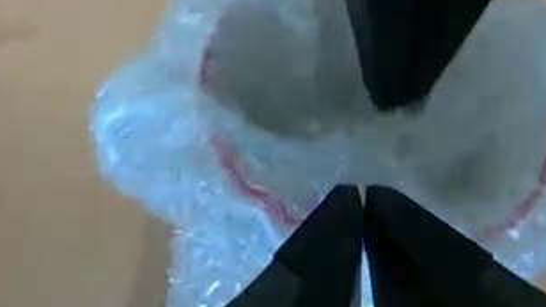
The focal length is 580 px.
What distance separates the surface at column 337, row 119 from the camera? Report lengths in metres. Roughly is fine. Around 0.13 m.
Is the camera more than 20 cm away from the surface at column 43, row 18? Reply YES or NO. YES
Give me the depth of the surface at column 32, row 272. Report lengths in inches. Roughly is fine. The depth is 8 in.
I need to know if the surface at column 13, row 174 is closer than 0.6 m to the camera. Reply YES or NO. YES
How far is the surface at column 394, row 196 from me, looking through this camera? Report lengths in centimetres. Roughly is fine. It's roughly 10 cm from the lens.
